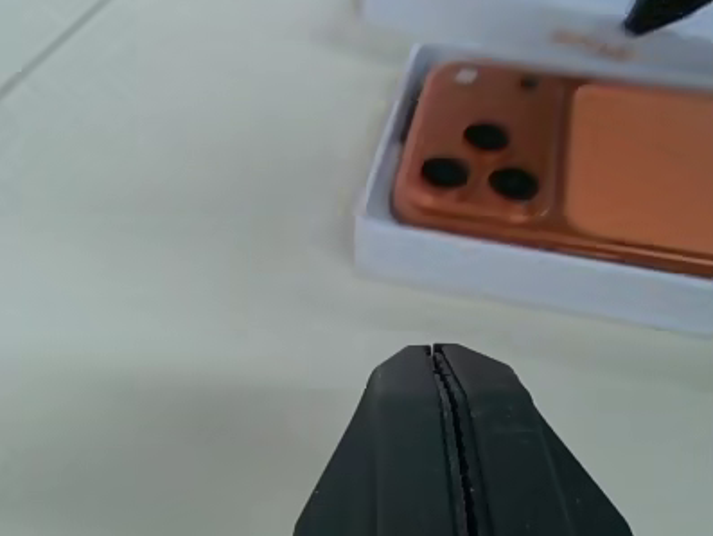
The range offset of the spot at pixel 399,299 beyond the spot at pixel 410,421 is 12.7 centimeters.
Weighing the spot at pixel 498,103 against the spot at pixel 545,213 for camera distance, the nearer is the spot at pixel 545,213.
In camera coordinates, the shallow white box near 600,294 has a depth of 18.5 centimeters.
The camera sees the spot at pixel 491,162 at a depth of 19.6 centimeters.
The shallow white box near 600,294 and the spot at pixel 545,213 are 2.6 centimeters apart.
